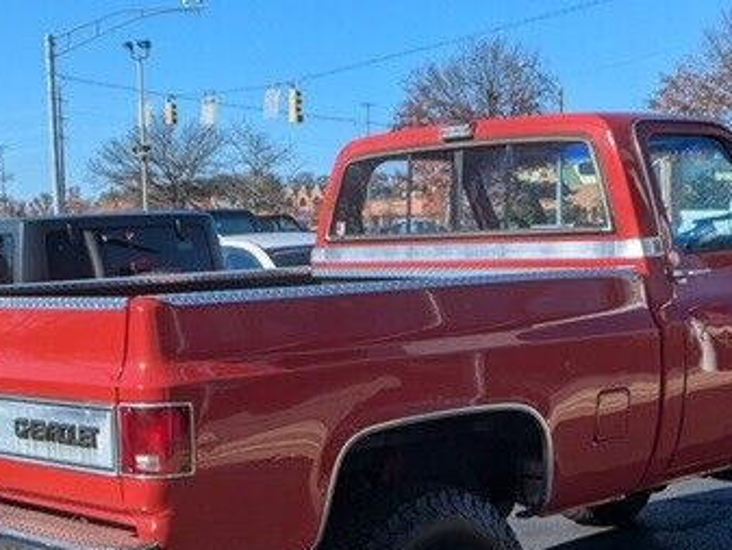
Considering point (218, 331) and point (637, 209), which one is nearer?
point (218, 331)

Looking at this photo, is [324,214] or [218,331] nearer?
[218,331]

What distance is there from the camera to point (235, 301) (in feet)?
11.8

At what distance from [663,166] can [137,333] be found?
100 inches

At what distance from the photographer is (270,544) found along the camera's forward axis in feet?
11.9

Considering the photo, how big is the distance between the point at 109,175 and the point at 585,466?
64.3 m

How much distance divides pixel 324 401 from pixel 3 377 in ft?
3.25

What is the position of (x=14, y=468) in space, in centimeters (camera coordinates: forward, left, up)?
(392, 104, -57)

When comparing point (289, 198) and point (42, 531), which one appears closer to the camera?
point (42, 531)

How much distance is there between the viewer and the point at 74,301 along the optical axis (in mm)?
3770

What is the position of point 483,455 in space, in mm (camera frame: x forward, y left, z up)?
(4514, -406, -624)

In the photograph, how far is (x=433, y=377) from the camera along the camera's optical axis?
12.9 feet

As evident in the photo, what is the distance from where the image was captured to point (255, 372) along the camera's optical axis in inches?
140

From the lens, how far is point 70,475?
3687 mm

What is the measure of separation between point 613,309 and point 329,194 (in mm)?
2165

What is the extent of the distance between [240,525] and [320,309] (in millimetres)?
643

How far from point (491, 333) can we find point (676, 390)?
0.99 metres

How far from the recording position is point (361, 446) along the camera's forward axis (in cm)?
387

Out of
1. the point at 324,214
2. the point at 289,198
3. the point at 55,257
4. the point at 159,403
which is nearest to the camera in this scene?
the point at 159,403

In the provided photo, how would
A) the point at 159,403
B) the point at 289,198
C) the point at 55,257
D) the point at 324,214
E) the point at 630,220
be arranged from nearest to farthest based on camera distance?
the point at 159,403, the point at 630,220, the point at 324,214, the point at 55,257, the point at 289,198

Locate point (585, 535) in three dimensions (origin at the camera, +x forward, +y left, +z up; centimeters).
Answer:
(690, -117, -139)

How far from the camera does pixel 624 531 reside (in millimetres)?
6956

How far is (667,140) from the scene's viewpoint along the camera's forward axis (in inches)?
207
